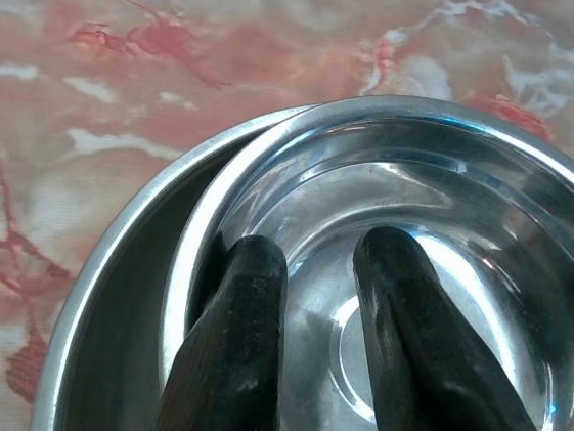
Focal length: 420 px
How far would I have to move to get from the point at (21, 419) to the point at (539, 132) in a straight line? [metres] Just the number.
0.260

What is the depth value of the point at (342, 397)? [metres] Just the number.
0.129

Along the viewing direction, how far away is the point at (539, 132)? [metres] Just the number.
0.220

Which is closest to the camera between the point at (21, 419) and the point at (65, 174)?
point at (21, 419)

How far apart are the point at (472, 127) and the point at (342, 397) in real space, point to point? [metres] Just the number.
0.097

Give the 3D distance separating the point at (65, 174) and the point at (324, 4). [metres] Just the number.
0.173

